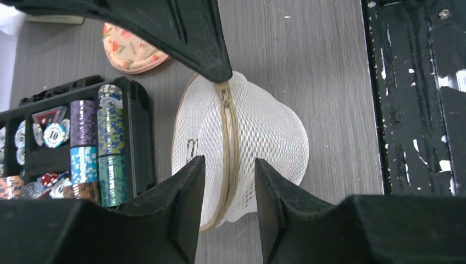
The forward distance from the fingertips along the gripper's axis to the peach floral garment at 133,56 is 26.6cm.
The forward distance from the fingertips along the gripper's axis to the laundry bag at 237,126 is 3.3cm.
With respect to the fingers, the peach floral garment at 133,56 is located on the left.
